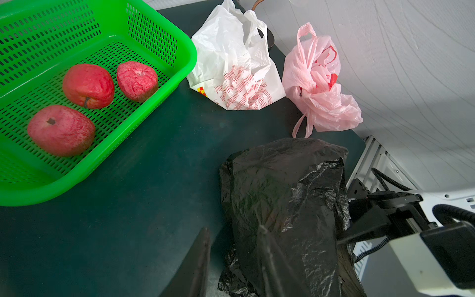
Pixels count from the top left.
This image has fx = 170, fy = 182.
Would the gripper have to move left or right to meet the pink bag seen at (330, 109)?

That's right.

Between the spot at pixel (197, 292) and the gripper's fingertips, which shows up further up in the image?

The gripper's fingertips are further up in the image.

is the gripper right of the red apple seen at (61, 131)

Yes.

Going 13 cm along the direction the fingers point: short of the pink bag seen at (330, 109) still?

Yes.

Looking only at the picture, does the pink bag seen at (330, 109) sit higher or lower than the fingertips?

In the picture, the pink bag seen at (330, 109) appears higher than the fingertips.

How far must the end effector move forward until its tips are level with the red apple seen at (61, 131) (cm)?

16.4 cm.

